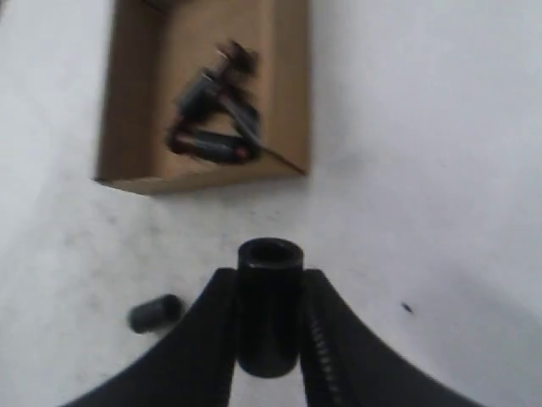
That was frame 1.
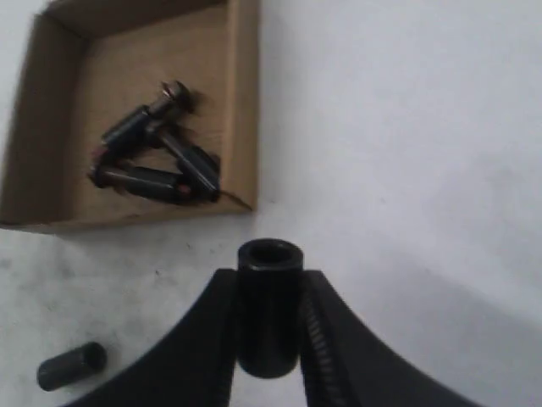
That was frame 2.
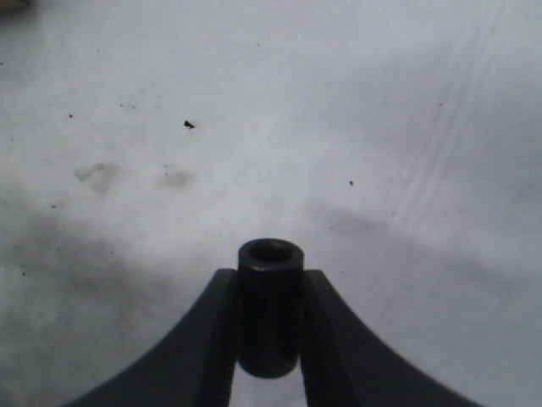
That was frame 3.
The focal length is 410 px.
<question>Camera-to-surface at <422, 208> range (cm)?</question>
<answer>16.4</answer>
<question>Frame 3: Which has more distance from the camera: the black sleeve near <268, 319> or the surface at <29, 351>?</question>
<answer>surface at <29, 351></answer>
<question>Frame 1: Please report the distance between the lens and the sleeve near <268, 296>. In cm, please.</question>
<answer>10.1</answer>
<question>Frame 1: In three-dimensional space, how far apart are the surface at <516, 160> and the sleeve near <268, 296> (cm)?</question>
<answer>12.7</answer>
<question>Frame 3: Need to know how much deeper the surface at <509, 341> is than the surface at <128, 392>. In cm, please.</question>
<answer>10.2</answer>
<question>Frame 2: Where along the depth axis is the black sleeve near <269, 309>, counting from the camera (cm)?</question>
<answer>10.2</answer>
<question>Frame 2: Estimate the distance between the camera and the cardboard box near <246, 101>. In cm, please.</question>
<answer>23.4</answer>
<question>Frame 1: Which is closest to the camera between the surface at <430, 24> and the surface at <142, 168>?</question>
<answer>surface at <430, 24></answer>
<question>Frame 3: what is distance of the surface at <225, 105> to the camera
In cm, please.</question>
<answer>16.8</answer>
